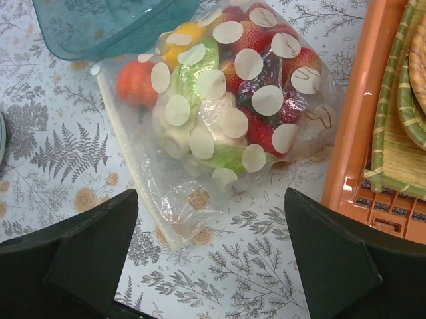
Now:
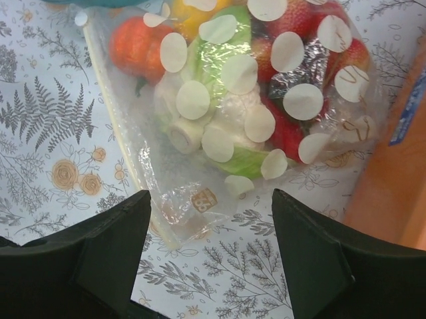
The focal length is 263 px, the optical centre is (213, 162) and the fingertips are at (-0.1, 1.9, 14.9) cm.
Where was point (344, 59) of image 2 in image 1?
[297, 63]
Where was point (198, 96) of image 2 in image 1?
[180, 106]
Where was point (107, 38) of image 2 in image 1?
[114, 80]
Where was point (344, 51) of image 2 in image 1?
[295, 57]
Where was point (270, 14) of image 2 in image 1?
[231, 38]
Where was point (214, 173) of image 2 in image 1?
[207, 176]
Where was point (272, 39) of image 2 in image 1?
[234, 55]
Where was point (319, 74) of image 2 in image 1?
[277, 76]
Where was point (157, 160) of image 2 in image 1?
[161, 175]
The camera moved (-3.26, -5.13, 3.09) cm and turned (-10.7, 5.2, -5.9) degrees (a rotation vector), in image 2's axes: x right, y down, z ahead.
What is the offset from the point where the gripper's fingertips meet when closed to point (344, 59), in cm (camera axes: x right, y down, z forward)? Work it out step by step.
Same point in image 1: (297, 63)
Lens distortion: small
Without the rotation = (297, 63) rotated by (10.7, -5.2, 5.9) degrees = (290, 15)
Parallax in x = 290 - 344 = -54 px
Pixels from centre = 290 - 213 = 77 px
Depth = (focal length * move right - pixels from centre * move ahead) / parallax = (263 * (-3.26) - 77 * 3.09) / (-54) = (-857.38 - 237.93) / (-54) = -1095.31 / (-54) = 20.3 cm
Right of the camera ~ 10.2 cm
Down from the camera ~ -8.1 cm
From the fingertips = (right, down, depth) - fingertips = (10.2, -8.1, 20.3) - (-0.1, 1.9, 14.9) = (10.3, -10.0, 5.4) cm
Is that point where the fingertips would close? no
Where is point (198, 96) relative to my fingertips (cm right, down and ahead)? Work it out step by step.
Same point in image 1: (180, 106)
Lens distortion: small
Without the rotation = (180, 106) rotated by (10.7, -5.2, 5.9) degrees = (162, 46)
Parallax in y = 46 - 96 = -50 px
Pixels from centre = 46 - 162 = -116 px
Depth = (focal length * move down - pixels from centre * move ahead) / parallax = (263 * (-5.13) - (-116) * 3.09) / (-50) = (-1349.19 - (-358.44)) / (-50) = -990.75 / (-50) = 19.8 cm
Right of the camera = (x - centre x) * depth / focal length = (198 - 213) * 19.8 / 263 = -1.1 cm
Down from the camera = (y - centre y) * depth / focal length = (96 - 162) * 19.8 / 263 = -5.0 cm
From the fingertips = (right, down, depth) - fingertips = (-1.1, -5.0, 19.8) - (-0.1, 1.9, 14.9) = (-1.0, -6.9, 4.9) cm
Is that point where the fingertips would close? no
